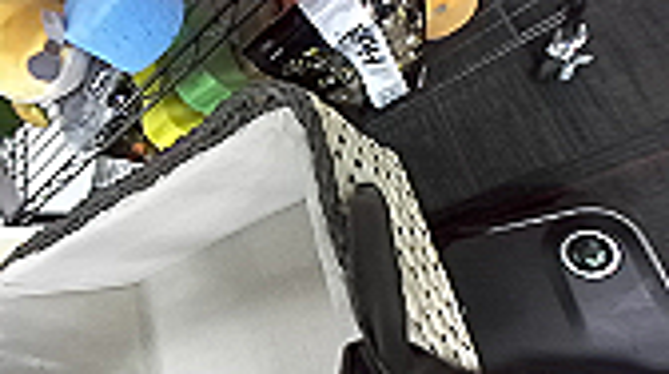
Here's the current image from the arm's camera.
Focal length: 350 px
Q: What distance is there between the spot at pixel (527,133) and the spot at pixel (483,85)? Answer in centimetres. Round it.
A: 14
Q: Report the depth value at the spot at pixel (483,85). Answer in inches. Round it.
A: 29
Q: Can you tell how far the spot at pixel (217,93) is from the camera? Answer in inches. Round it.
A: 21
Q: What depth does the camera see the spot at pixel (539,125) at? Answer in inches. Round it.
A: 27
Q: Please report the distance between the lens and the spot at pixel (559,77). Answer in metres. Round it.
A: 0.62
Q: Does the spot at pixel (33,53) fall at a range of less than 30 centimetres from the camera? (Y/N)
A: N
